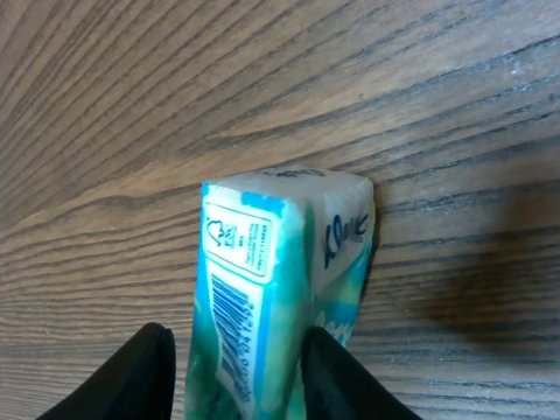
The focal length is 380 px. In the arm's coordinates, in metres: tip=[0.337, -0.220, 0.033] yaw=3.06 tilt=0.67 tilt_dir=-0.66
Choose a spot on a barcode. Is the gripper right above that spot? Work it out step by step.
Barcode: at (231, 302)
Where the gripper would land: (230, 344)
Gap right in the picture ~ 0.010 m
Gap up in the picture ~ 0.018 m
Picture right, in the arm's axes = (cos(yaw), sin(yaw)) = (cos(3.06), sin(3.06)) = (-0.997, 0.082)
Picture up, in the arm's axes = (-sin(yaw), cos(yaw)) = (-0.082, -0.997)
Move = gap right * picture right + gap up * picture up = 0.010 * (-0.997, 0.082) + 0.018 * (-0.082, -0.997) = (-0.011, -0.017) m
Target = tip + move = (0.337, -0.220) + (-0.011, -0.017) = (0.326, -0.237) m
Distance to move = sqrt((-0.011)**2 + (-0.017)**2) = 0.02025 m
Lined up (within 0.02 m)? 0.02025 >= 0.02, so no
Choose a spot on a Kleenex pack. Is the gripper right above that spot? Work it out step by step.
Kleenex pack: at (286, 226)
Where the gripper would land: (230, 344)
Gap right in the picture ~ 0.021 m
Gap up in the picture ~ 0.034 m
Picture right, in the arm's axes = (cos(yaw), sin(yaw)) = (cos(3.06), sin(3.06)) = (-0.997, 0.082)
Picture up, in the arm's axes = (-sin(yaw), cos(yaw)) = (-0.082, -0.997)
Move = gap right * picture right + gap up * picture up = 0.021 * (-0.997, 0.082) + 0.034 * (-0.082, -0.997) = (-0.024, -0.032) m
Target = tip + move = (0.337, -0.220) + (-0.024, -0.032) = (0.313, -0.252) m
Distance to move = sqrt((-0.024)**2 + (-0.032)**2) = 0.040 m
Lined up (within 0.02 m)? 0.040 >= 0.02, so no
